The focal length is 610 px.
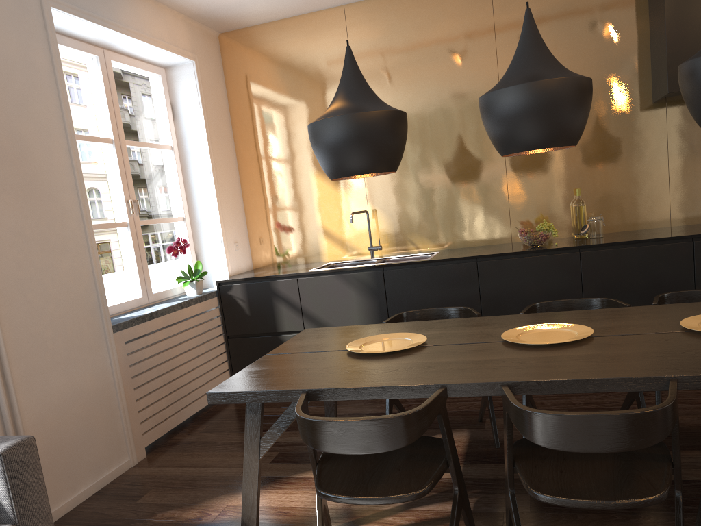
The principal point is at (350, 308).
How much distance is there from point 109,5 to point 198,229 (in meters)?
1.64

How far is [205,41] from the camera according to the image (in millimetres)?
4647

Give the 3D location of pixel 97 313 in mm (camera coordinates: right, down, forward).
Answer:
(-1371, 26, 3282)

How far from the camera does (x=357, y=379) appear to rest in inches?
86.2

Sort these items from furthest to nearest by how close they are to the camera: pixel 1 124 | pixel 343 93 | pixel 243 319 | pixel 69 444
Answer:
pixel 243 319 → pixel 69 444 → pixel 1 124 → pixel 343 93

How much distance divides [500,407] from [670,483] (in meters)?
1.90

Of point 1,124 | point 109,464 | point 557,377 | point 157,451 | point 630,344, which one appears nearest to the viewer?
point 557,377

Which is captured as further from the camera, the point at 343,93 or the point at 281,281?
the point at 281,281

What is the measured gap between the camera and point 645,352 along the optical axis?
207 cm

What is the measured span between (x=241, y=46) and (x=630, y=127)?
9.81ft

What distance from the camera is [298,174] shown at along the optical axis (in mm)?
4884

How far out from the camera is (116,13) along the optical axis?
3.63m

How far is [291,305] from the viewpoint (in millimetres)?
4351

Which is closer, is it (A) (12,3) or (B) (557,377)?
(B) (557,377)

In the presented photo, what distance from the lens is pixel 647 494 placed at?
1.72 meters

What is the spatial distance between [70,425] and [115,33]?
2309 millimetres

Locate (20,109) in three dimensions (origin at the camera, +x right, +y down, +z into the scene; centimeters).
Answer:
(-157, -95, 288)

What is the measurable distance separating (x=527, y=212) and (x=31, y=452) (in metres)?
3.58

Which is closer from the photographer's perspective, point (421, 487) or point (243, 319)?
point (421, 487)

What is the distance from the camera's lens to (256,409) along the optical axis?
2.30 meters

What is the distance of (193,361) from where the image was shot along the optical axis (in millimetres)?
4136

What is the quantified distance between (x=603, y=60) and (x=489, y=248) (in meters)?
1.48

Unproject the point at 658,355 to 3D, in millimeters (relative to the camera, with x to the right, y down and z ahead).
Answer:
(1028, 156, 2023)
